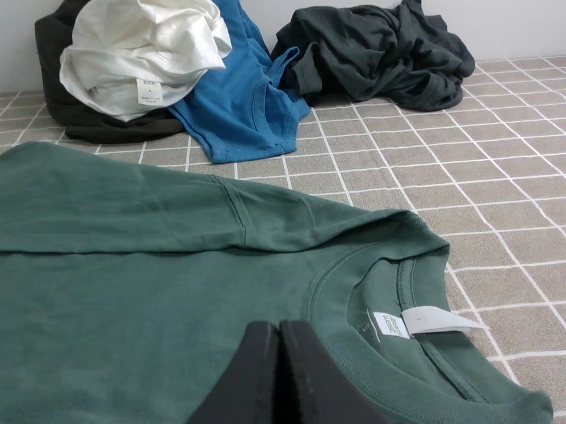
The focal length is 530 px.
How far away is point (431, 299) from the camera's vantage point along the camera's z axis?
35.1 cm

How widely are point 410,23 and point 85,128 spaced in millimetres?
401

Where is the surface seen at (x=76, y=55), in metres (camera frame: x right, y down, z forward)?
(-0.222, -0.168, 0.571)

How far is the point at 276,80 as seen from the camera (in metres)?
0.61

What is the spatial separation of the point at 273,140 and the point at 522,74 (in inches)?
14.87

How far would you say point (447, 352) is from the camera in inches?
12.45

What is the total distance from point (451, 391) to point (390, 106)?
0.41 m

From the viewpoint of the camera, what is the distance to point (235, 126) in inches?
21.94

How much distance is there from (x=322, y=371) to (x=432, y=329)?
253mm

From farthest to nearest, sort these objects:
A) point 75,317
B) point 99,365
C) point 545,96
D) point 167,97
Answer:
point 545,96
point 167,97
point 75,317
point 99,365

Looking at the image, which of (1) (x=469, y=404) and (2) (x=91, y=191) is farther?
(2) (x=91, y=191)

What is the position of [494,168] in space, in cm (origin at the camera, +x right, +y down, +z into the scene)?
(19.4, -4.0, 50.2)

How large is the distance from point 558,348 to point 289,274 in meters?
0.17

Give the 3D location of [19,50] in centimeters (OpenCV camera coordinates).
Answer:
(-35.2, -21.6, 71.0)

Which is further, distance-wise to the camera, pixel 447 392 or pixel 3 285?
pixel 3 285

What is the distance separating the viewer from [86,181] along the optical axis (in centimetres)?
46.6

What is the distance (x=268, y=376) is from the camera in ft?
0.29

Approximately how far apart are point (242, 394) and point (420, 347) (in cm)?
25.7

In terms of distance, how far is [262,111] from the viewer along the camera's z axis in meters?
0.57

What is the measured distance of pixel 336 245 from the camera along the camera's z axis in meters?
0.40

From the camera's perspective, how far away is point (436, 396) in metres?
0.29

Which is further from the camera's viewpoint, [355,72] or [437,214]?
[355,72]

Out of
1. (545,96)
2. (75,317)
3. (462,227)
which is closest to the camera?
(75,317)
